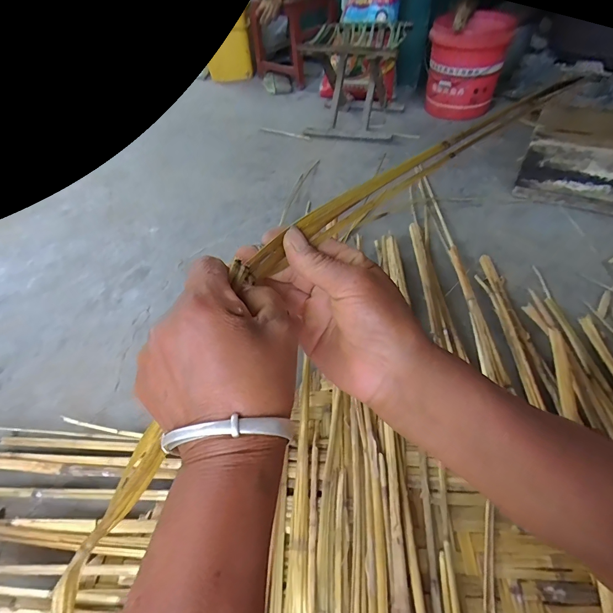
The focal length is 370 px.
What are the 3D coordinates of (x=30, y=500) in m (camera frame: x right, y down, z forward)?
(-0.397, 0.280, 0.532)

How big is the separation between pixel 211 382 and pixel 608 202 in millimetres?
1113

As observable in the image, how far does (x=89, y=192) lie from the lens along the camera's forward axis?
1.226 metres

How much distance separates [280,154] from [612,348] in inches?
42.08

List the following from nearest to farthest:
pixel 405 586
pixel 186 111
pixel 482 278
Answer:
pixel 405 586, pixel 482 278, pixel 186 111

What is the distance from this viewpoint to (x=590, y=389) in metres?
0.577

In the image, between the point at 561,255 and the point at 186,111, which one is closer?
the point at 561,255

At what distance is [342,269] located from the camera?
22.7 cm

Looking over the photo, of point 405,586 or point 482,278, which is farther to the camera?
point 482,278

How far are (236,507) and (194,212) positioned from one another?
102.3 centimetres

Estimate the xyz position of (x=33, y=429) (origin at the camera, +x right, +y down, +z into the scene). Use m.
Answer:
(-0.448, 0.202, 0.605)

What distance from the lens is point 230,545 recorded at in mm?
140

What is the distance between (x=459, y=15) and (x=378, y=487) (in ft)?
4.706

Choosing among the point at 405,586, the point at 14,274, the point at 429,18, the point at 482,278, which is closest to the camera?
the point at 405,586

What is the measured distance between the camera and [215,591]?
0.129 m

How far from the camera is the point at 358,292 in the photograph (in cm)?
21.8

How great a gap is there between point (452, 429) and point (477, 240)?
81.3 cm

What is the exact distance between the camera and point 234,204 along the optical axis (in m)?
1.104

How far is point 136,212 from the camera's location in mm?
1100

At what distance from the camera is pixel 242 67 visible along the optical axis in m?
1.890

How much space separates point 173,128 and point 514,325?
143.0cm

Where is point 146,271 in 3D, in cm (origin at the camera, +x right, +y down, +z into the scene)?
(-39.1, -8.4, 90.2)
